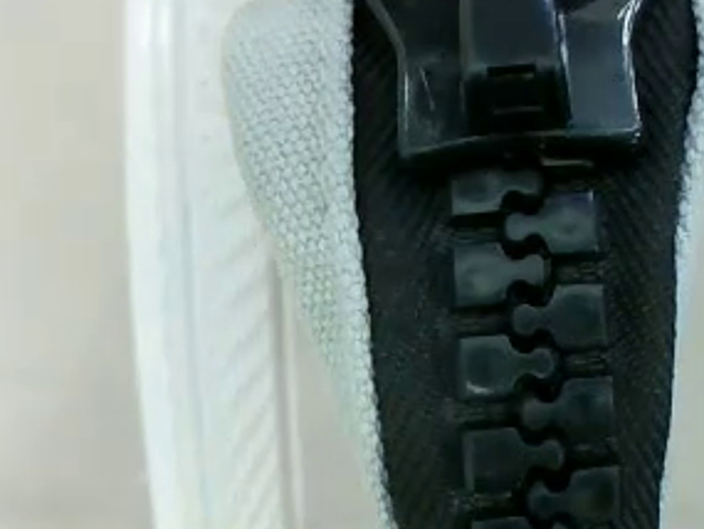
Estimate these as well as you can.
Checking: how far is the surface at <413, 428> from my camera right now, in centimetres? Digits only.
7.8

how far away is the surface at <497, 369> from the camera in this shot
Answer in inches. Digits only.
2.9

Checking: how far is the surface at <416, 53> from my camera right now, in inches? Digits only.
3.0

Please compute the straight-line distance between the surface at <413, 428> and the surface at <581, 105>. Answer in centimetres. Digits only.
3.1

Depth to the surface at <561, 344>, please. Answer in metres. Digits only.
0.072

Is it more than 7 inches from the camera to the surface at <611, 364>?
No.

